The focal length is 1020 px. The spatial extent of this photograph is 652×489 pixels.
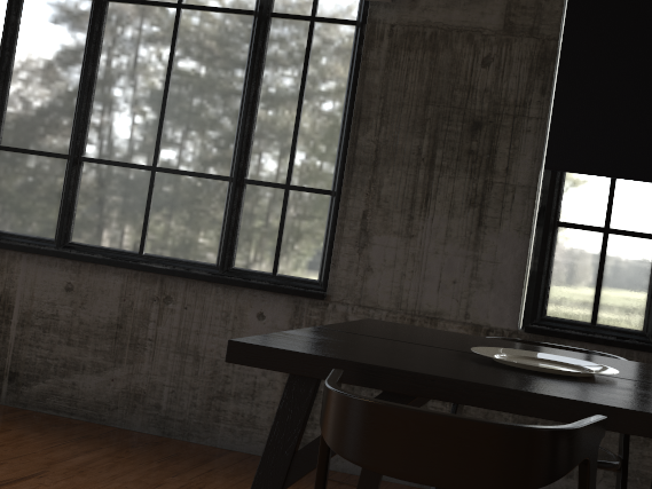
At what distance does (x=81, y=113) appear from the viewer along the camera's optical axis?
6.60 metres

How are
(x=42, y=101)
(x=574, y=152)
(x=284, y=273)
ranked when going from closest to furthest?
1. (x=574, y=152)
2. (x=284, y=273)
3. (x=42, y=101)

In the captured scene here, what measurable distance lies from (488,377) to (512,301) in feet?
8.76

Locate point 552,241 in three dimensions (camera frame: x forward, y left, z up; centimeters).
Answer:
(568, -129, 2)

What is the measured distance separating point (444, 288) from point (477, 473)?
3464 mm

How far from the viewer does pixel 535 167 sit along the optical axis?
5.64 meters

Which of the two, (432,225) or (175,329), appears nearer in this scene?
(432,225)

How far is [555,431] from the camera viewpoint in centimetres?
235

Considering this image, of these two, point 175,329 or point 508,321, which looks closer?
point 508,321

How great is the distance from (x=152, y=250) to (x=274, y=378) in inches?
45.0

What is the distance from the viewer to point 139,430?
6.32 metres

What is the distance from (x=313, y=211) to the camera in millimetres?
6141

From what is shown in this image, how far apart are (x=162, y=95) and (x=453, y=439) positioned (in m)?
4.54

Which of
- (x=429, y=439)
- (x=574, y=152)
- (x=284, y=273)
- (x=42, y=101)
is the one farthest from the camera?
(x=42, y=101)

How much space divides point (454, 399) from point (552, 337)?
2825mm

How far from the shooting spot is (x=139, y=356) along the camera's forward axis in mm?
6342

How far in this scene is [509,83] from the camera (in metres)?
5.70

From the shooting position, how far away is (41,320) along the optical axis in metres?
6.55

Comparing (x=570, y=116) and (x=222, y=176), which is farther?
(x=222, y=176)

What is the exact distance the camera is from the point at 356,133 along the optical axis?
597cm

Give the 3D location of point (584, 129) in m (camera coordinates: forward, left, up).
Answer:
(5.58, -1.45, 0.64)

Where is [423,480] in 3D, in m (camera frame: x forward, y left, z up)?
(2.38, -0.23, -0.55)

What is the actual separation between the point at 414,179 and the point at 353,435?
3.53 metres
